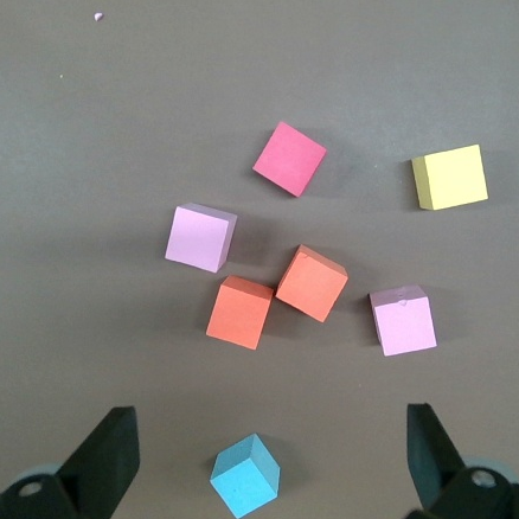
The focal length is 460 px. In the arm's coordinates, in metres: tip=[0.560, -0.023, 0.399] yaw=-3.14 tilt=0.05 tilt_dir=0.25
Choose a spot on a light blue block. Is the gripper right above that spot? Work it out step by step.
Light blue block: at (247, 472)
Going straight down, the gripper lands at: (307, 257)
Error right in the picture ≈ -0.073 m
Error up in the picture ≈ -0.259 m
Picture right, in the arm's axes = (cos(yaw), sin(yaw)) = (cos(-3.14), sin(-3.14)) = (-1.000, -0.002)
Picture up, in the arm's axes = (-sin(yaw), cos(yaw)) = (0.002, -1.000)
Move = error right · picture right + error up · picture up = -0.073 · (-1.000, -0.002) + (-0.259) · (0.002, -1.000) = (0.072, 0.259) m
Goal = tip + move = (0.560, -0.023) + (0.072, 0.259) = (0.632, 0.236) m
Length of the move = √(0.072² + 0.259²) = 0.269 m
Lined up (within 0.02 m)? 0.269 ≥ 0.02, so no
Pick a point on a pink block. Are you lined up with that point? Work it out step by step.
Pink block: at (289, 161)
Going straight down, the gripper lands at: (307, 257)
Error right in the picture ≈ -0.018 m
Error up in the picture ≈ 0.104 m
Picture right, in the arm's axes = (cos(yaw), sin(yaw)) = (cos(-3.14), sin(-3.14)) = (-1.000, -0.002)
Picture up, in the arm's axes = (-sin(yaw), cos(yaw)) = (0.002, -1.000)
Move = error right · picture right + error up · picture up = -0.018 · (-1.000, -0.002) + 0.104 · (0.002, -1.000) = (0.018, -0.104) m
Goal = tip + move = (0.560, -0.023) + (0.018, -0.104) = (0.578, -0.127) m
Length of the move = √(0.018² + (-0.104)²) = 0.106 m
Lined up (within 0.02 m)? 0.106 ≥ 0.02, so no
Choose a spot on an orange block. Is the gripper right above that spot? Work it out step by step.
Orange block: at (313, 282)
Going straight down, the gripper lands at: (307, 257)
Error right in the picture ≈ 0.007 m
Error up in the picture ≈ -0.028 m
Picture right, in the arm's axes = (cos(yaw), sin(yaw)) = (cos(-3.14), sin(-3.14)) = (-1.000, -0.002)
Picture up, in the arm's axes = (-sin(yaw), cos(yaw)) = (0.002, -1.000)
Move = error right · picture right + error up · picture up = 0.007 · (-1.000, -0.002) + (-0.028) · (0.002, -1.000) = (-0.007, 0.028) m
Goal = tip + move = (0.560, -0.023) + (-0.007, 0.028) = (0.553, 0.005) m
Length of the move = √((-0.007)² + 0.028²) = 0.029 m
Lined up (within 0.02 m)? 0.029 ≥ 0.02, so no
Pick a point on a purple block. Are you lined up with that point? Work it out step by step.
Purple block: at (402, 307)
Going straight down, the gripper lands at: (307, 257)
Error right in the picture ≈ 0.105 m
Error up in the picture ≈ -0.057 m
Picture right, in the arm's axes = (cos(yaw), sin(yaw)) = (cos(-3.14), sin(-3.14)) = (-1.000, -0.002)
Picture up, in the arm's axes = (-sin(yaw), cos(yaw)) = (0.002, -1.000)
Move = error right · picture right + error up · picture up = 0.105 · (-1.000, -0.002) + (-0.057) · (0.002, -1.000) = (-0.105, 0.057) m
Goal = tip + move = (0.560, -0.023) + (-0.105, 0.057) = (0.455, 0.034) m
Length of the move = √((-0.105)² + 0.057²) = 0.119 m
Lined up (within 0.02 m)? 0.119 ≥ 0.02, so no
